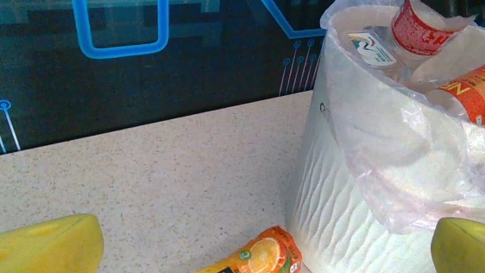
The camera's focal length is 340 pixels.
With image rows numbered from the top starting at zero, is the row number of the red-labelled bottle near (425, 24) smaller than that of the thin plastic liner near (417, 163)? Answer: yes
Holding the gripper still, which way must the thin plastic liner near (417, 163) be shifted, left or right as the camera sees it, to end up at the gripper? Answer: left
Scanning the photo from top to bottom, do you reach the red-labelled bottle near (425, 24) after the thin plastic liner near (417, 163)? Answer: no
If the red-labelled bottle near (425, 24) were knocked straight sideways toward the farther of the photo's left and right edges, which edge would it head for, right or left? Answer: left
